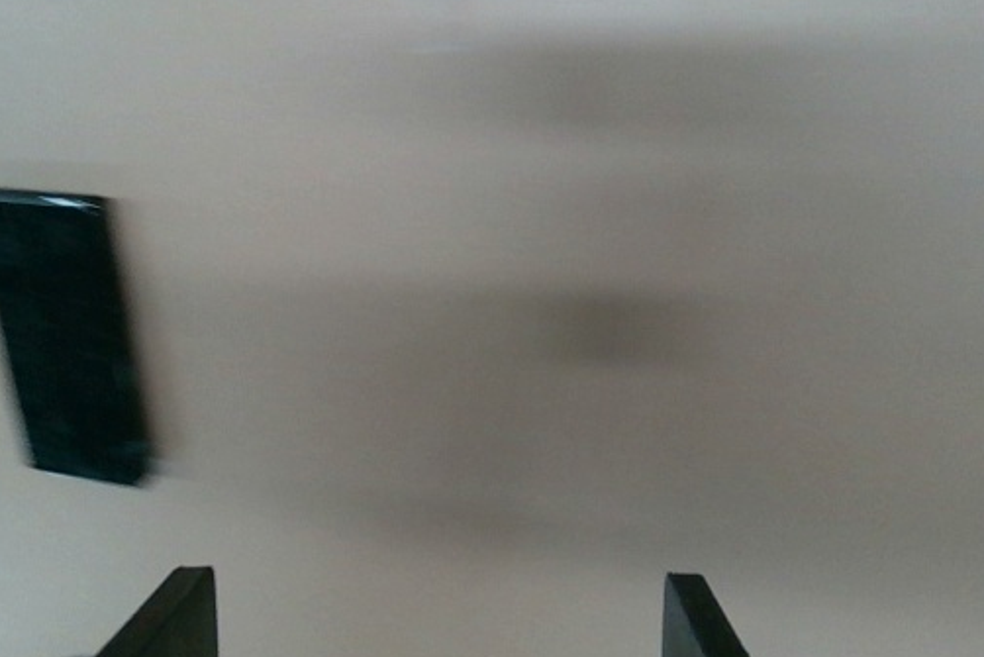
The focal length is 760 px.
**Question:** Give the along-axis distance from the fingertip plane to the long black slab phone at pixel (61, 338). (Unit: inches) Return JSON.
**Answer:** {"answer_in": 8.3}

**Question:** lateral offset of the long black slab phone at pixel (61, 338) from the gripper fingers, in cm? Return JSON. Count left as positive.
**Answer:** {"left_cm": 20.1}

